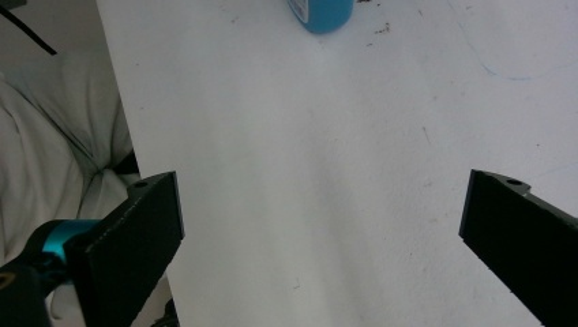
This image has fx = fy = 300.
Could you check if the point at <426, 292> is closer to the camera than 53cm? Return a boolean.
true
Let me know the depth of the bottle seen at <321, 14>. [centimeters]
I'd estimate 23.4cm.
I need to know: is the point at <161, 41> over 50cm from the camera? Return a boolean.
false
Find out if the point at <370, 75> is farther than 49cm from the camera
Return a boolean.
false
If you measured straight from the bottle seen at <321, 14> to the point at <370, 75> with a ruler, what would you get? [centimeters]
Around 6.3cm.
